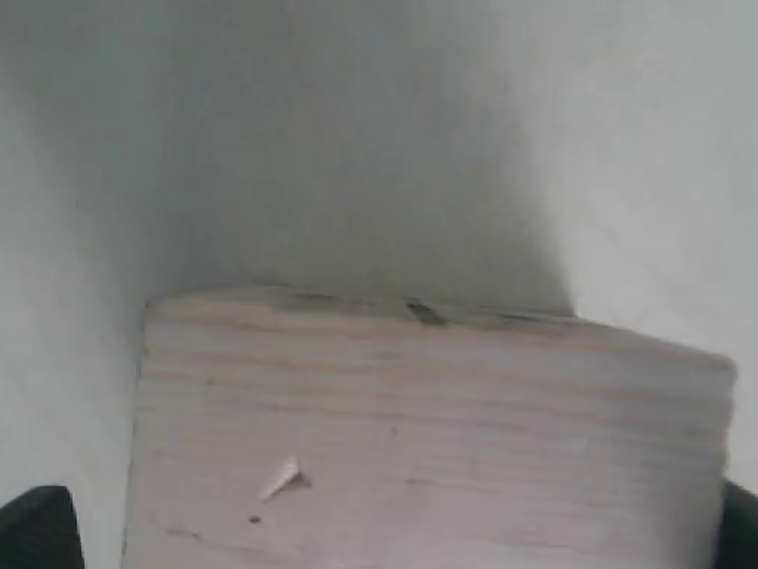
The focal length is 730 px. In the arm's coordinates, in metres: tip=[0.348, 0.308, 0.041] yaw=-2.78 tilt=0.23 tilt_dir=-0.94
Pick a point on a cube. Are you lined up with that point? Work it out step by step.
Cube: at (418, 506)
Spot straight below the gripper: (365, 532)
Error right in the picture ≈ 0.008 m
Error up in the picture ≈ 0.014 m
Picture right, in the arm's axes = (cos(yaw), sin(yaw)) = (cos(-2.78), sin(-2.78)) = (-0.935, -0.354)
Picture up, in the arm's axes = (-sin(yaw), cos(yaw)) = (0.354, -0.935)
Move = error right × picture right + error up × picture up = 0.008 × (-0.935, -0.354) + 0.014 × (0.354, -0.935) = (-0.003, -0.016) m
New position = tip + move = (0.348, 0.308) + (-0.003, -0.016) = (0.345, 0.292) m
Length of the move = √((-0.003)² + (-0.016)²) = 0.016 m
Lined up (within 0.02 m)? 0.016 < 0.02, so yes
